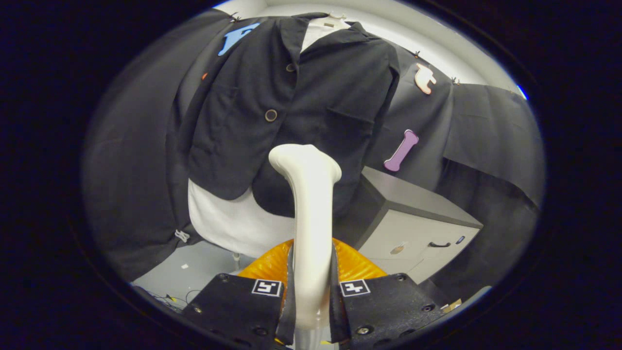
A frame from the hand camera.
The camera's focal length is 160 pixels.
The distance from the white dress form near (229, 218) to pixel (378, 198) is 28.8 cm.
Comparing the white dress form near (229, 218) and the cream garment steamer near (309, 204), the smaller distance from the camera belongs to the cream garment steamer.
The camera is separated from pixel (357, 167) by 30.1 cm.
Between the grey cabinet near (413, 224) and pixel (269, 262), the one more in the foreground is pixel (269, 262).
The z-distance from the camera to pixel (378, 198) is 25.6 cm.
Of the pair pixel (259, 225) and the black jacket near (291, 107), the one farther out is pixel (259, 225).
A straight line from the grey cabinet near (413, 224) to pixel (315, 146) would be 25.2 cm long.
